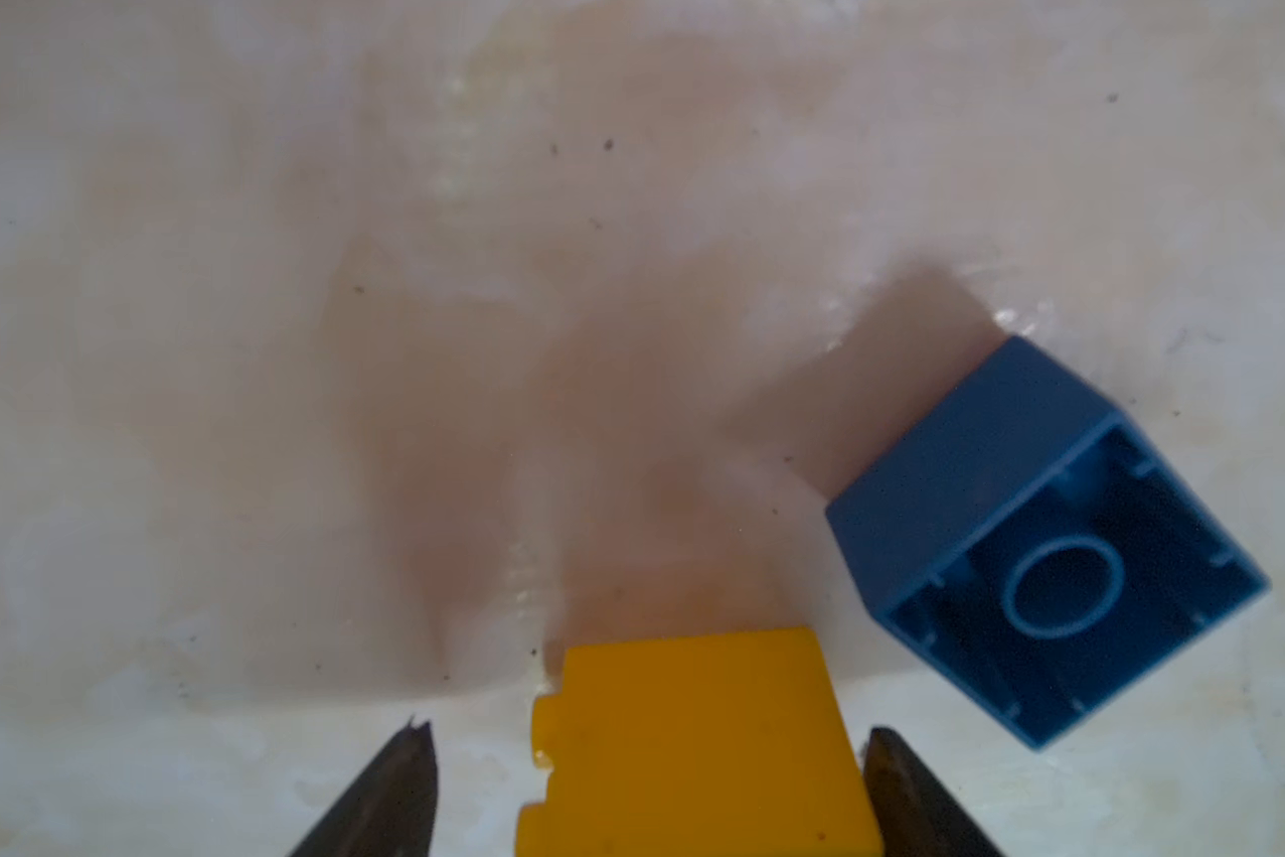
> Does the blue brick seen at (1043, 535) measure narrower than 6 cm?
yes
> Horizontally, relative to the blue brick seen at (1043, 535), is the yellow brick seen at (699, 787) left or right in the picture?
left
> To be placed on the blue brick seen at (1043, 535), does the yellow brick seen at (699, 787) have to go down or up in the frame?
up
